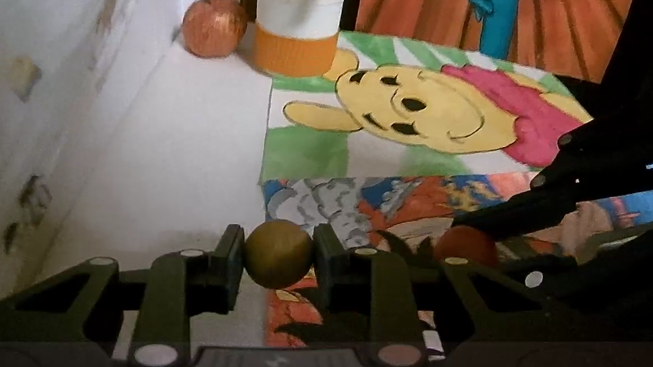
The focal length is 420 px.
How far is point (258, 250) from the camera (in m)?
0.139
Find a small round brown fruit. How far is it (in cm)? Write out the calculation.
Pixel: (278, 253)
Edges: (278, 220), (278, 288)
Span in the image = 288 - 220 = 68 px
Actual span ≈ 2.4 cm
Depth = focal length * actual span / span in the image = 420 * 2.4 / 68 = 14.8 cm
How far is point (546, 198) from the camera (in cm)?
14.5
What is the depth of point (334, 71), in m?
0.402
